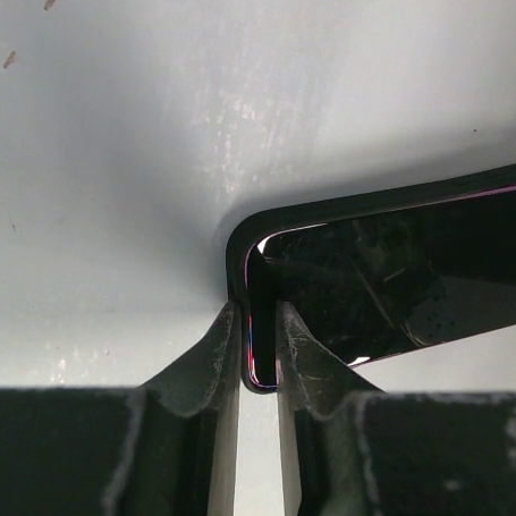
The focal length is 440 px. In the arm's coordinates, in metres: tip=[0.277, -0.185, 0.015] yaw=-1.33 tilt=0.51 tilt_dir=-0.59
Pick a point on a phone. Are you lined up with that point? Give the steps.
Phone: at (402, 270)
Where the gripper would land: (258, 310)
Error right in the image ≈ 0.056 m
Error up in the image ≈ 0.004 m
Image right, in the arm's axes = (cos(yaw), sin(yaw)) = (cos(-1.33), sin(-1.33)) = (0.238, -0.971)
Image up, in the arm's axes = (-sin(yaw), cos(yaw)) = (0.971, 0.238)
Move = error right × image right + error up × image up = 0.056 × (0.238, -0.971) + 0.004 × (0.971, 0.238) = (0.017, -0.053) m
Target = tip + move = (0.277, -0.185) + (0.017, -0.053) = (0.294, -0.238) m
Distance to move = √(0.017² + (-0.053)²) = 0.056 m
Lined up (within 0.02 m)? 0.056 ≥ 0.02, so no
